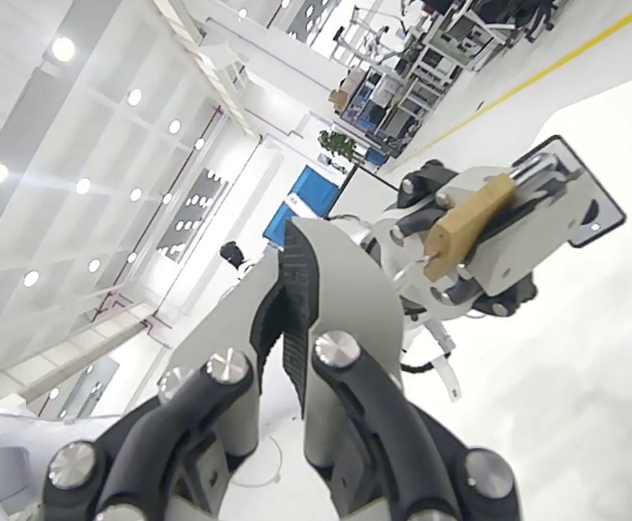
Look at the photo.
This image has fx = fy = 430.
Operator: Which object lies further away from the lens, pixel (345, 0) or pixel (570, 289)? Tell me briefly.
Robot: Pixel (345, 0) is further.
Operator: Could you estimate how far pixel (592, 260) is from the camera in mm? Tell me briefly.
Robot: Its depth is about 437mm.
Operator: dist pixel (523, 238) to pixel (167, 313) in mm? Tell me briefly.
Robot: It comes to 7516mm.
Operator: depth from camera for pixel (331, 3)
(Unit: mm) Tell me briefly.
Robot: The camera is 6710mm from pixel (331, 3).
Operator: What's the camera's distance to pixel (523, 238) in mm? Tell me briefly.
Robot: It's about 235mm away.
Operator: Camera-to-pixel (594, 400) range in mm? Tell me briefly.
Robot: The depth is 348mm.
